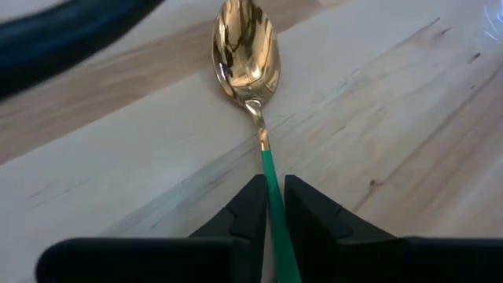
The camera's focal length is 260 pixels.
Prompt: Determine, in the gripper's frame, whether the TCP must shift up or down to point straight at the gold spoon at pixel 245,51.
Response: up

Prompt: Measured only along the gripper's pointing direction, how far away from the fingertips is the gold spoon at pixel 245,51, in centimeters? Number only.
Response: 3.1

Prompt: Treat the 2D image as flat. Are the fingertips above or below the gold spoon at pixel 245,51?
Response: below

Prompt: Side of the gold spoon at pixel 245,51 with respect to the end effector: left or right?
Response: left

